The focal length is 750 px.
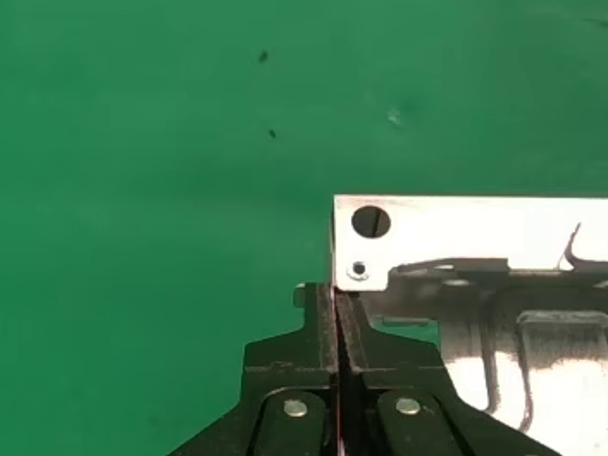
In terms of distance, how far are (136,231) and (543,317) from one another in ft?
0.433

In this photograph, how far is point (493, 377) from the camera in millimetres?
160

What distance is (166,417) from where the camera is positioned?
0.752ft

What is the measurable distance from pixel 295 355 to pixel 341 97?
0.132 m

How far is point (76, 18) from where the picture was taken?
256 millimetres

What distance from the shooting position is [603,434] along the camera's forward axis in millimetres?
152

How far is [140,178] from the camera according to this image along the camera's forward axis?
245 mm

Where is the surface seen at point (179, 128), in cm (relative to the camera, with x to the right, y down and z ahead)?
(-4.0, -3.2, 24.7)

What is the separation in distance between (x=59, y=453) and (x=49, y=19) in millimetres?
143

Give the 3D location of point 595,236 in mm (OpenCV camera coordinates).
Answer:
(60, 2, 156)

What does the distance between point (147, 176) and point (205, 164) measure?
0.019 m

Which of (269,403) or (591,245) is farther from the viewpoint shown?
(591,245)

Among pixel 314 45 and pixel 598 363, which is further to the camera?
pixel 314 45

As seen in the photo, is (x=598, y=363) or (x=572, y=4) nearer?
(x=598, y=363)

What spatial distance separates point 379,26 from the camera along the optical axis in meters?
0.250

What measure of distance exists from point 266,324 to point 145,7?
0.113m

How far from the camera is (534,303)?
0.165m

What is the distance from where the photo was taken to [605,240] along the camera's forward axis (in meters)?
0.156

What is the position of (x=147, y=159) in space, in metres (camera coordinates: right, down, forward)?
(-0.051, -0.022, 0.246)

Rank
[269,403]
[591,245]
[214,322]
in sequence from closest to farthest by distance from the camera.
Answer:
[269,403], [591,245], [214,322]

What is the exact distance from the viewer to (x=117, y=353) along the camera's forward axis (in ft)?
0.767

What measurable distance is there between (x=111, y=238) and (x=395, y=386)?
14.5 centimetres

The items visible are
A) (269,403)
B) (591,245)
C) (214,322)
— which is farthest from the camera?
(214,322)
